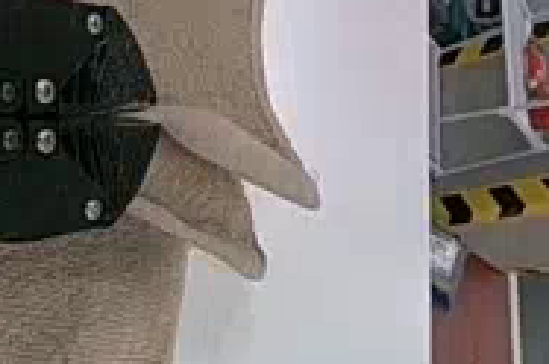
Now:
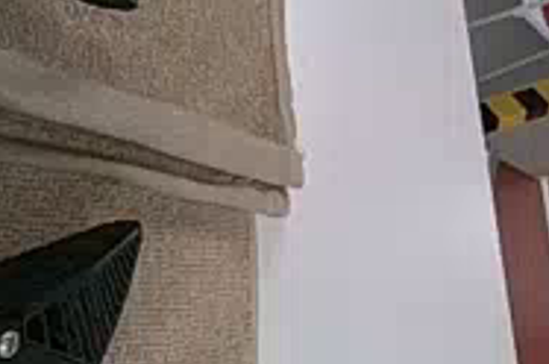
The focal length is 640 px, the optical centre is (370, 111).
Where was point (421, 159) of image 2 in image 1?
[355, 359]
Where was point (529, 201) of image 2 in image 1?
[495, 295]
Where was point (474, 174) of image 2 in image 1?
out of view
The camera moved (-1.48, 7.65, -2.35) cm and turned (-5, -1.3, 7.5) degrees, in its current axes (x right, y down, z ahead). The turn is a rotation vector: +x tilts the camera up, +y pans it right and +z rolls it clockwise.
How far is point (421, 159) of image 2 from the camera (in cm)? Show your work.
In image 1: (355, 359)
Lens distortion: small
With the camera's turn undone = (355, 359) rotated by (5, 1.3, -7.5) degrees = (398, 296)
Disparity in y = 296 - 159 = 137 px
Pixels from centre = 296 - 111 = 185 px
Depth = (focal length * move down - pixels from centre * move ahead) / disparity = (640 * 7.65 - 185 * (-2.35)) / 137 = (4896 - (-434.75)) / 137 = 5330.75 / 137 = 38.9 cm
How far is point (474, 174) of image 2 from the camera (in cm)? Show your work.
In image 1: out of view, so can't triangulate
Depth: about 43.7 cm
